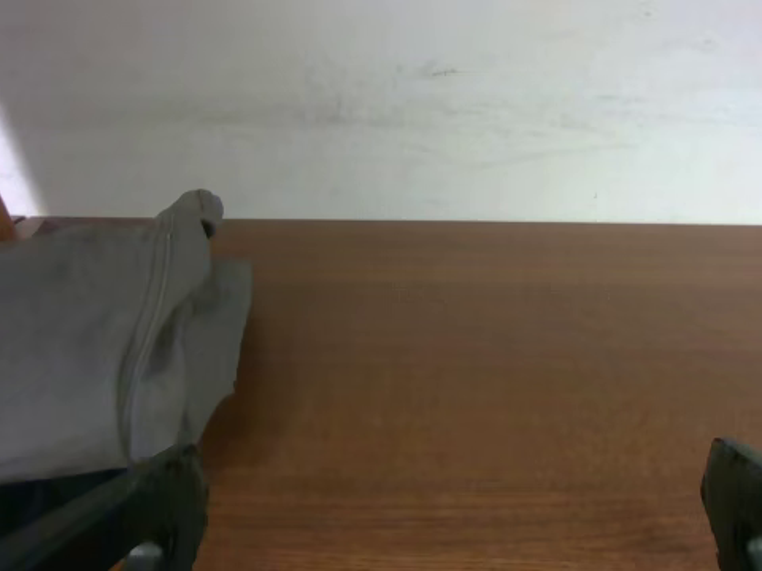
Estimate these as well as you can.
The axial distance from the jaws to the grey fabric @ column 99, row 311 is 18.9 cm.
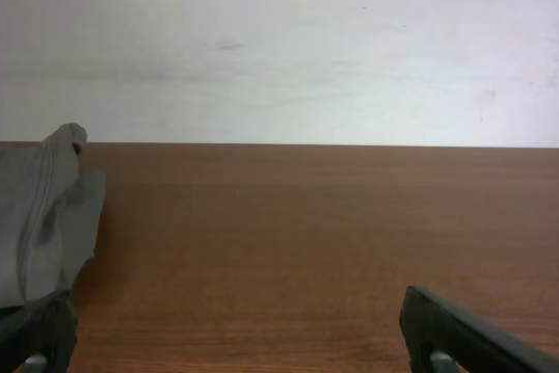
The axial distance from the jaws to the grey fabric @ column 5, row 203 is 18.9 cm.
